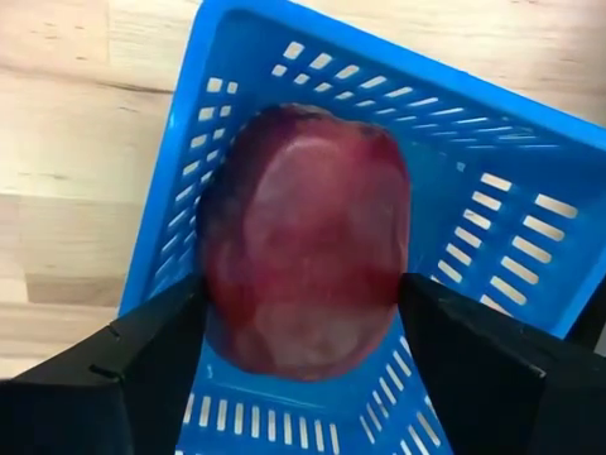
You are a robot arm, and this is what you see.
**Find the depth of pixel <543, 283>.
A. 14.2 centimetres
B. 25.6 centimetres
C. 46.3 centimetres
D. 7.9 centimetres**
A. 14.2 centimetres

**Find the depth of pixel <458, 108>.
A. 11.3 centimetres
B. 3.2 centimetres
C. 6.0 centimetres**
A. 11.3 centimetres

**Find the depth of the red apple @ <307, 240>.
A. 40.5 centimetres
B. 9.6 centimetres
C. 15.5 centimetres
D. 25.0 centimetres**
B. 9.6 centimetres

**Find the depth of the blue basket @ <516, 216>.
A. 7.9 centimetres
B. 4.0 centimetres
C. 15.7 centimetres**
C. 15.7 centimetres

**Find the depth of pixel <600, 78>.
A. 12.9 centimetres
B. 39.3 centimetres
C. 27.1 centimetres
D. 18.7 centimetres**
D. 18.7 centimetres

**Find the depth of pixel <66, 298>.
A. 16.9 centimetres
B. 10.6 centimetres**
A. 16.9 centimetres

